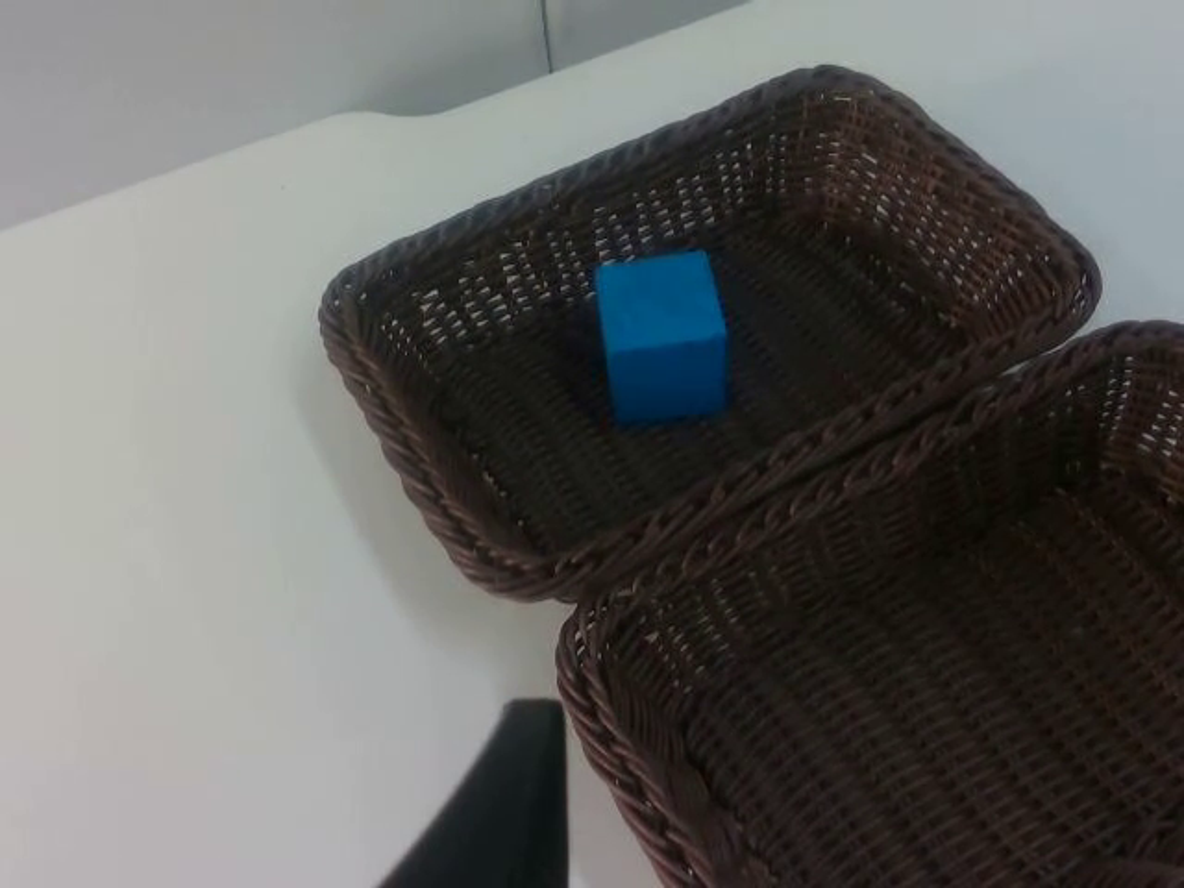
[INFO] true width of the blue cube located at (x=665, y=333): 50 mm
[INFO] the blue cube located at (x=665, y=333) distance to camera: 461 mm
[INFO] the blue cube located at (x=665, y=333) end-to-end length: 71 mm
